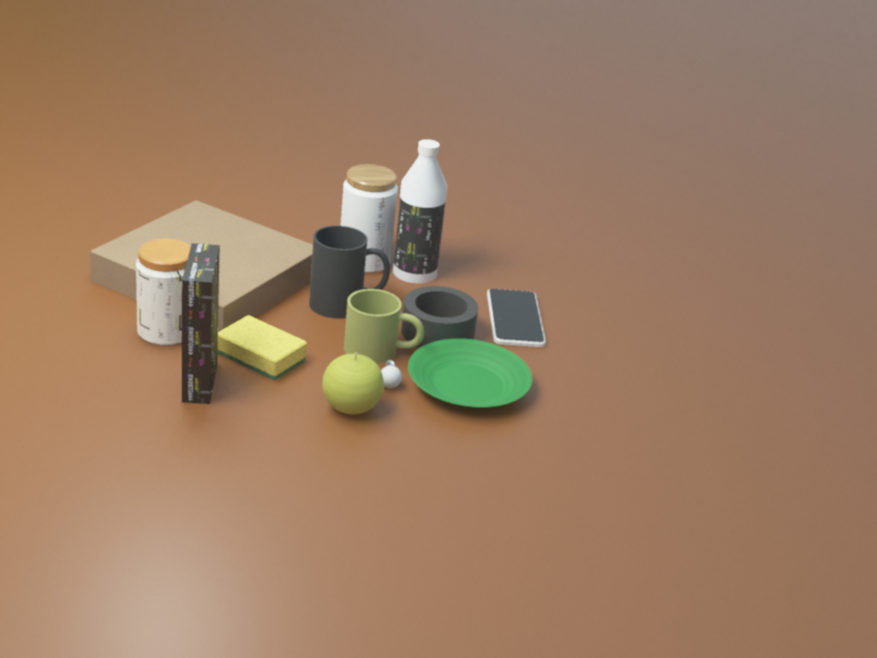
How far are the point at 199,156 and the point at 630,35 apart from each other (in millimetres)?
1370

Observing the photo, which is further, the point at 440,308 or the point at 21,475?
the point at 440,308

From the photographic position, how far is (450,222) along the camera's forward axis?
2.149m

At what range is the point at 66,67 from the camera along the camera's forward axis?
2.585 metres

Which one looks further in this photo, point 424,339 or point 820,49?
point 820,49

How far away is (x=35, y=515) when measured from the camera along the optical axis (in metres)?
1.396

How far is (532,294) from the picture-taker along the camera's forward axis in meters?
1.941

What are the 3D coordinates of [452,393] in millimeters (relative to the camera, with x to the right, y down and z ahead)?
(19, 86, 1687)

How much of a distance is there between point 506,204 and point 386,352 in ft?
1.939

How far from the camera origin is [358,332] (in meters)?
1.718

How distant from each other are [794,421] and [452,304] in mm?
506

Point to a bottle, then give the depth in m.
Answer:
(420, 218), 1.894 m

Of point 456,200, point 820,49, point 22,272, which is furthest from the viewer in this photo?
point 820,49

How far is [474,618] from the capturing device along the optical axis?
133.0 cm

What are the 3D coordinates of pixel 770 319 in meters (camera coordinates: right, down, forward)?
(0.518, -0.015, 1.972)

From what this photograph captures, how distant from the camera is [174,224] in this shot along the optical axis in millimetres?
1926

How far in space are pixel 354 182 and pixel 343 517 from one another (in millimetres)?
619

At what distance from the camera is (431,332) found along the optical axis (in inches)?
69.56
